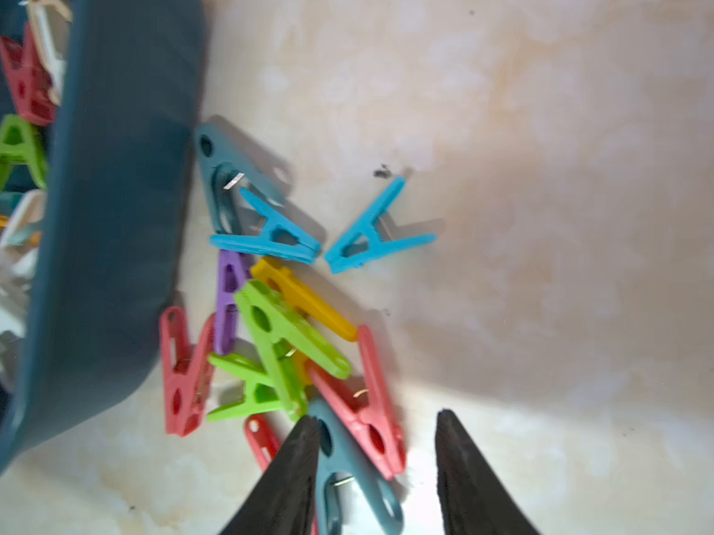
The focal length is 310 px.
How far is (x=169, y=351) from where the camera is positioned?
157mm

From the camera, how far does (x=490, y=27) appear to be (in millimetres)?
135

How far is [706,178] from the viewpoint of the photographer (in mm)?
110

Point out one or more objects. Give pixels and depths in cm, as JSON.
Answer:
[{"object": "dark teal storage box", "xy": [120, 217], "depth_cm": 12.7}, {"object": "red peg", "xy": [374, 420], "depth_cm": 13.0}, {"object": "grey-blue peg", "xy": [351, 471], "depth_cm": 13.0}]

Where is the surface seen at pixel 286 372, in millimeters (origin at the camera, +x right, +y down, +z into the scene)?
(-29, 41, 135)

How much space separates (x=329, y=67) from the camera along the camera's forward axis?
0.155m

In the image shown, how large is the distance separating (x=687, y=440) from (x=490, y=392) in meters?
0.071

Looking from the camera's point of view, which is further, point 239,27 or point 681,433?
point 239,27

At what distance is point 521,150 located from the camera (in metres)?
0.129

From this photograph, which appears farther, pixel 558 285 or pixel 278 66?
pixel 278 66

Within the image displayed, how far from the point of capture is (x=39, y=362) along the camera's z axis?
10.7 cm

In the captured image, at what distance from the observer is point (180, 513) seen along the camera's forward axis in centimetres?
16.7

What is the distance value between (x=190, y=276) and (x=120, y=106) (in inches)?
3.05

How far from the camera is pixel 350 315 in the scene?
14.7cm

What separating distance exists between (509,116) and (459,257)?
0.204ft

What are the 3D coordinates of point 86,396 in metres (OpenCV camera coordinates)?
(-0.103, 0.046, 0.129)

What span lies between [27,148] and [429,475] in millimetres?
267

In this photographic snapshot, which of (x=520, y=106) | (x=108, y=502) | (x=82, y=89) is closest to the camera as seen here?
(x=82, y=89)
